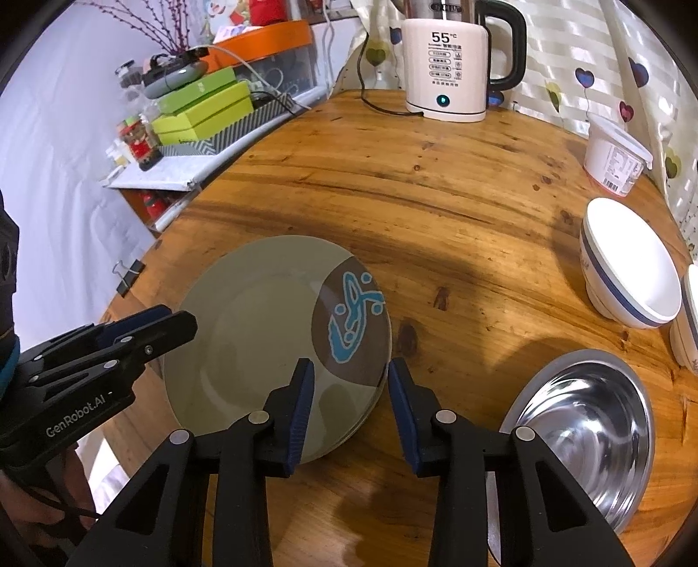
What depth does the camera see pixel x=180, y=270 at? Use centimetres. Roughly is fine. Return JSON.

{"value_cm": 24}

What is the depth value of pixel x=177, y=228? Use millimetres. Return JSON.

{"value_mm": 283}

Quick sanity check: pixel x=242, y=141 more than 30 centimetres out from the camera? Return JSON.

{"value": true}

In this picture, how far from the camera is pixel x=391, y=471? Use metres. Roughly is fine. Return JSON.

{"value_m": 0.12}

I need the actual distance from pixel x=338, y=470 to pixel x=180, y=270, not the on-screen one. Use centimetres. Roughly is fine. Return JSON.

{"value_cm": 24}

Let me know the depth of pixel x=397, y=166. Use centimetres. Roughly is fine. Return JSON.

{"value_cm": 27}

